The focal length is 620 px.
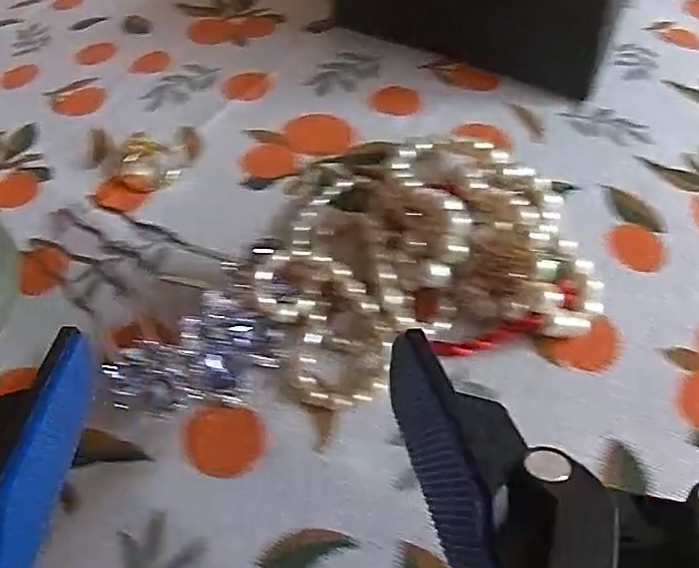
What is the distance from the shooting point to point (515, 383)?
0.528ft

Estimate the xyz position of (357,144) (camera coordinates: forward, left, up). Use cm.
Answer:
(22.0, -0.3, 5.0)

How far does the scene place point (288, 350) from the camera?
0.546 ft

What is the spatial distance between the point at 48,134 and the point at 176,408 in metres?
0.140

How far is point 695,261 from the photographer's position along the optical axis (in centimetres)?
18.4

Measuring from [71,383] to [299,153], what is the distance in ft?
0.456

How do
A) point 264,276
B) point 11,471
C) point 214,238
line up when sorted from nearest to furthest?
point 11,471, point 264,276, point 214,238

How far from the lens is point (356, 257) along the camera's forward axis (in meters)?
0.179

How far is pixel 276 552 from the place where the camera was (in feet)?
0.438

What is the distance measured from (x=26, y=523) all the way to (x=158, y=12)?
28.3cm

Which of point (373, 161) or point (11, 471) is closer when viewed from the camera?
point (11, 471)

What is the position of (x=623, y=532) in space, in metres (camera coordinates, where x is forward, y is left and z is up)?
(0.077, -0.040, -0.036)

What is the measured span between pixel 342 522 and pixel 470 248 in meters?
0.079

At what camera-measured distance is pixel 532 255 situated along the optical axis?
161 mm

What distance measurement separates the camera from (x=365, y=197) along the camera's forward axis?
20.2 centimetres

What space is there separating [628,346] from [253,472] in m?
0.108

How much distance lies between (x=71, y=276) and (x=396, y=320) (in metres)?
0.102

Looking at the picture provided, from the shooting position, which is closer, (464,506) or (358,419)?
(464,506)

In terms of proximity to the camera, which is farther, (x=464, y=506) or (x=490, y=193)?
(x=490, y=193)

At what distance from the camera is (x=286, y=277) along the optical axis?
167 mm

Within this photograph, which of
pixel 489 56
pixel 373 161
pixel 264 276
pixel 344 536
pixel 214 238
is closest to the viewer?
pixel 344 536

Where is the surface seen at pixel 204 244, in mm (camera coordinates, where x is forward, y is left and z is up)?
(190, 45, 12)

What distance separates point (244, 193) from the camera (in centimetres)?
20.4
